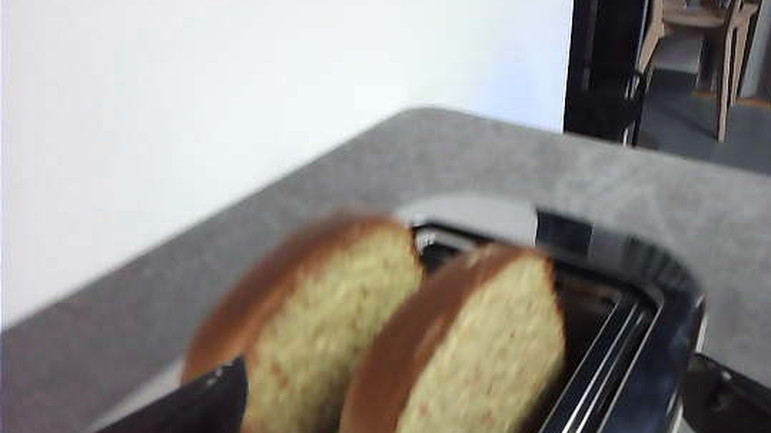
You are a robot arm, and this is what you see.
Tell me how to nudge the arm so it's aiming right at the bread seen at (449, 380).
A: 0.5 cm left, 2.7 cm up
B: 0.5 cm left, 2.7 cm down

B

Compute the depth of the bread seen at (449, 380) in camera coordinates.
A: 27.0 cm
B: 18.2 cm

B

